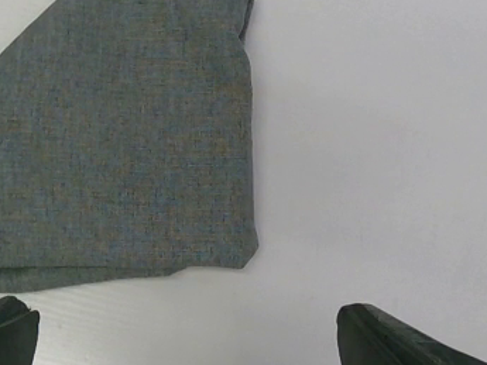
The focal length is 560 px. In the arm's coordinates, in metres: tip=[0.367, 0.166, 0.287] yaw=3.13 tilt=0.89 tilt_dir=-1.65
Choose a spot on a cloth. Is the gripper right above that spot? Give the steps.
Cloth: at (95, 158)
Going straight down, the gripper lands at: (160, 275)
Error right in the image: about -0.048 m
Error up in the image: about 0.084 m
Image right, in the arm's axes = (cos(yaw), sin(yaw)) = (cos(3.13), sin(3.13)) = (-1.000, 0.012)
Image up, in the arm's axes = (-sin(yaw), cos(yaw)) = (-0.012, -1.000)
Move = error right * image right + error up * image up = -0.048 * (-1.000, 0.012) + 0.084 * (-0.012, -1.000) = (0.047, -0.085) m
Target = tip + move = (0.367, 0.166) + (0.047, -0.085) = (0.414, 0.081) m
Length of the move = sqrt(0.047^2 + (-0.085)^2) = 0.097 m
Lined up (within 0.02 m)? 0.097 >= 0.02, so no
